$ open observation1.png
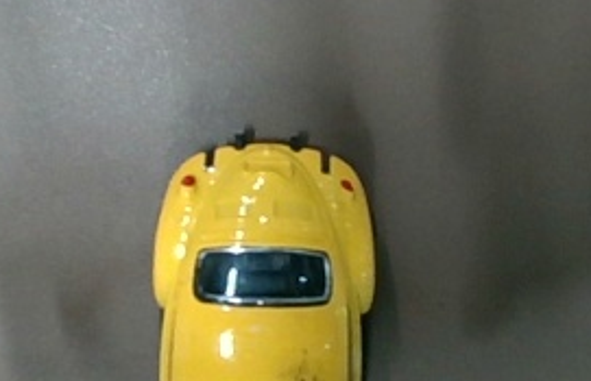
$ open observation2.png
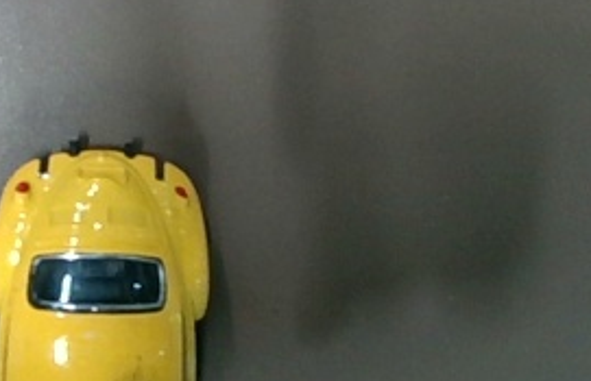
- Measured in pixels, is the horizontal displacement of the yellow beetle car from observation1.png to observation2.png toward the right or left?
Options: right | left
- left
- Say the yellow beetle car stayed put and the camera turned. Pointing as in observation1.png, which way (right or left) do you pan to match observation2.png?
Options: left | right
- right
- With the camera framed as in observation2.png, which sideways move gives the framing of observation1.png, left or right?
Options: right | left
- left
